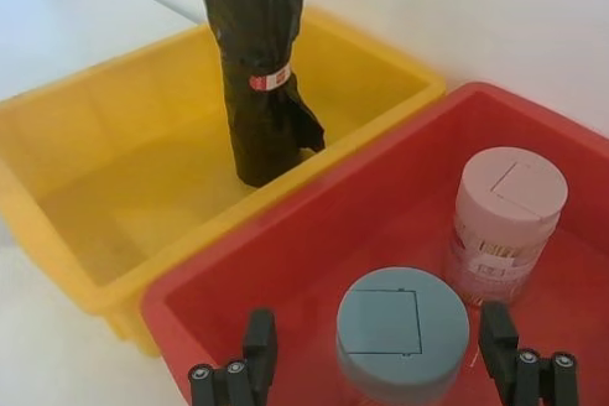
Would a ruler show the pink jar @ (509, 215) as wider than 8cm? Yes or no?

No.

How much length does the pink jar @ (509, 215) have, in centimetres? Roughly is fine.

Approx. 8cm.

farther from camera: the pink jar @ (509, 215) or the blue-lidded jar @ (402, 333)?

The pink jar.

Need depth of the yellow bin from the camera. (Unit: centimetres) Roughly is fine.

Approx. 34cm.

